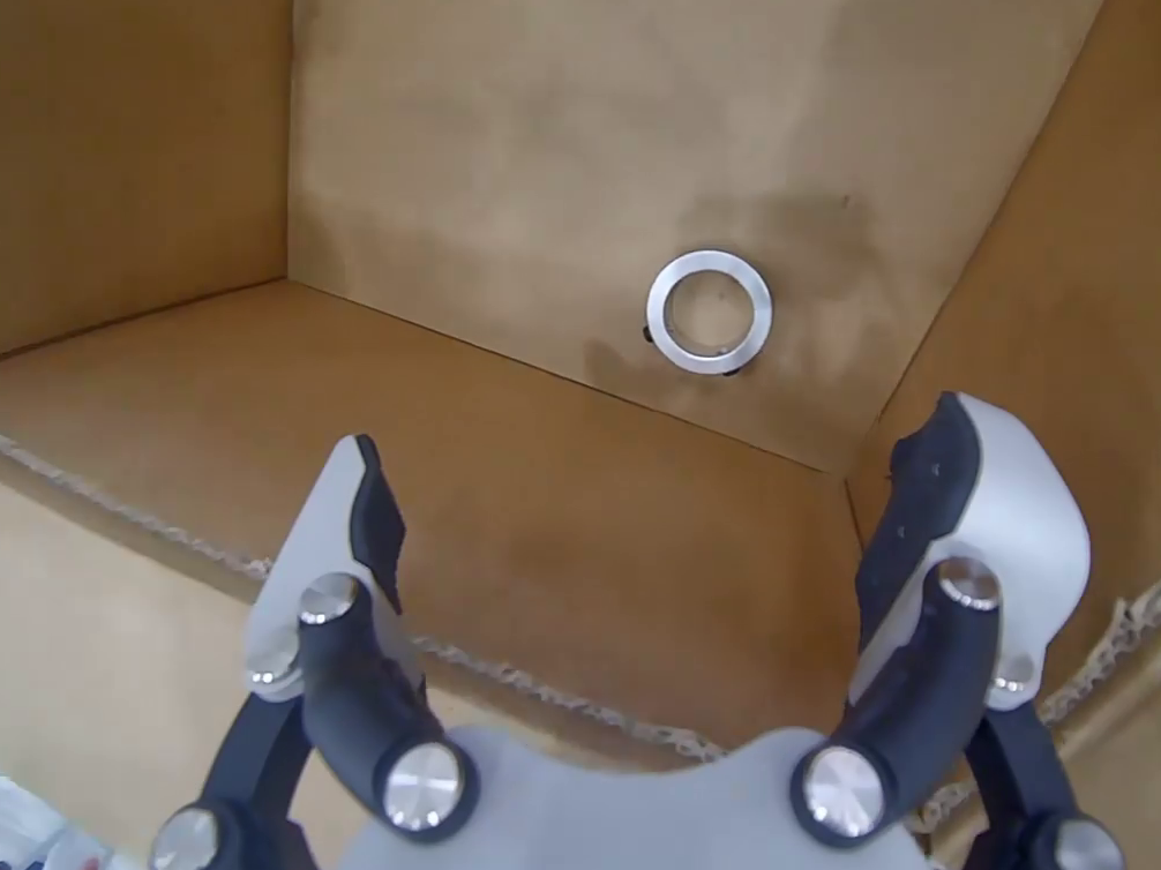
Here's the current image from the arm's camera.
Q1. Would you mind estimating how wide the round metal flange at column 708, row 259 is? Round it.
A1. approximately 5 centimetres

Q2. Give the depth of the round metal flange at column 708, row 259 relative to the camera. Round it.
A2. approximately 21 centimetres

